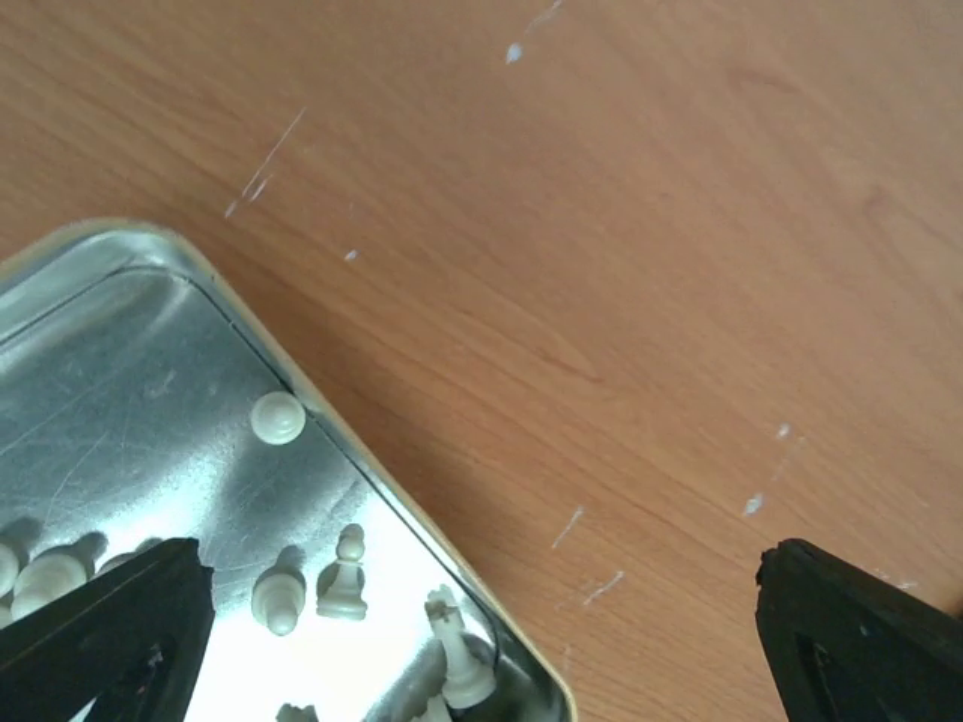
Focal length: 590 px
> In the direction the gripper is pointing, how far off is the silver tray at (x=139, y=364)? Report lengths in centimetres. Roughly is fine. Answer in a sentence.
The forward offset of the silver tray at (x=139, y=364) from the gripper's fingertips along the gripper's pointing direction is 8 cm.
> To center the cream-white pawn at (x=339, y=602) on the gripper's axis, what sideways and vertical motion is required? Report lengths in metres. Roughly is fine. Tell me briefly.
It's 0.05 m left and 0.08 m down.
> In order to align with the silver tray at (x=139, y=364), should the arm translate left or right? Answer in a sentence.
To bring the tool in line with the silver tray at (x=139, y=364), nudge it left.
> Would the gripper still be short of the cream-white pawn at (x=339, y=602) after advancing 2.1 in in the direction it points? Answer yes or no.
Yes.
